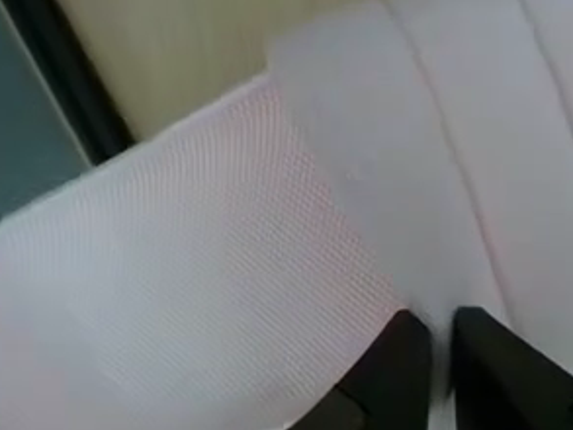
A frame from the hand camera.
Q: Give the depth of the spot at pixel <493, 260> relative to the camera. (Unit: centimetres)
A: 11.4
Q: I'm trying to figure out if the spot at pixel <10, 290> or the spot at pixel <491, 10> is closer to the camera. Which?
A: spot at pixel <491, 10>
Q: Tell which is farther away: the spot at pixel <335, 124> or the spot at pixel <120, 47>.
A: spot at pixel <120, 47>
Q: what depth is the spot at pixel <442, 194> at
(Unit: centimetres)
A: 11.5
